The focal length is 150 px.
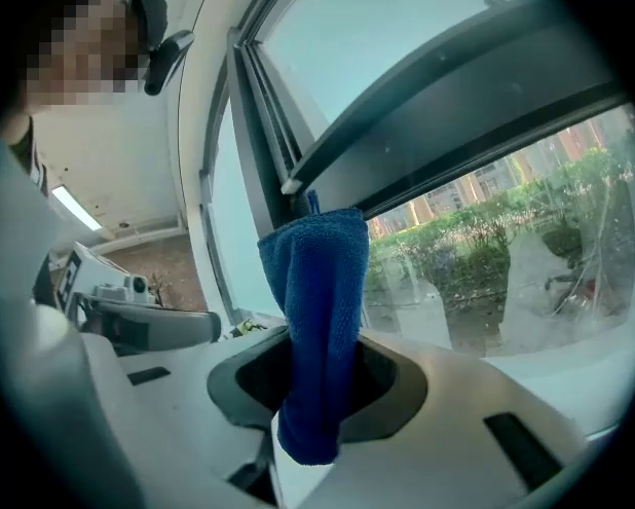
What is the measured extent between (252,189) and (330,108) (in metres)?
0.21

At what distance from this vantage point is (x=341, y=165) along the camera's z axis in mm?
176

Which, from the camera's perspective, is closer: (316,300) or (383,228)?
(316,300)

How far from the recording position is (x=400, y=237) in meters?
0.24

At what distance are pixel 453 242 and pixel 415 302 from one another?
12.1cm

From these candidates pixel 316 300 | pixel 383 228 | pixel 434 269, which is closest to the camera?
pixel 316 300

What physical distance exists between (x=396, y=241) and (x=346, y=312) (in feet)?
0.70

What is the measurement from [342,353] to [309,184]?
0.22 m

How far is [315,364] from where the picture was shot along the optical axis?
0.07 meters

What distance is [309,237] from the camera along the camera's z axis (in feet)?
0.27

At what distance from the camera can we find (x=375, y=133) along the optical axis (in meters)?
0.13

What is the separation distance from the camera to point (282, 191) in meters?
0.25

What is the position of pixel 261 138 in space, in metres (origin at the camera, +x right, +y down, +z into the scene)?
(-0.110, -0.226, 0.251)

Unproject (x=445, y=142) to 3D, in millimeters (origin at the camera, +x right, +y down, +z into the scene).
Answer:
(109, -96, 91)

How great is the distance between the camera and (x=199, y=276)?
218.5cm

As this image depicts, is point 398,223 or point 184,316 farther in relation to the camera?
point 398,223

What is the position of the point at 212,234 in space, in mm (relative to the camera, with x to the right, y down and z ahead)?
(-1231, -225, 1611)

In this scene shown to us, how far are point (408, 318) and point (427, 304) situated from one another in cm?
4.7

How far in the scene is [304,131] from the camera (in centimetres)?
23.4

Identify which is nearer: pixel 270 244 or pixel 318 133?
pixel 270 244

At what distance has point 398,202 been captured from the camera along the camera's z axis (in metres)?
0.21

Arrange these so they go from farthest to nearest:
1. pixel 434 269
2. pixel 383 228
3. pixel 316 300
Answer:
pixel 383 228 > pixel 434 269 > pixel 316 300

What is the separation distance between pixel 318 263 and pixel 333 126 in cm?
16.7
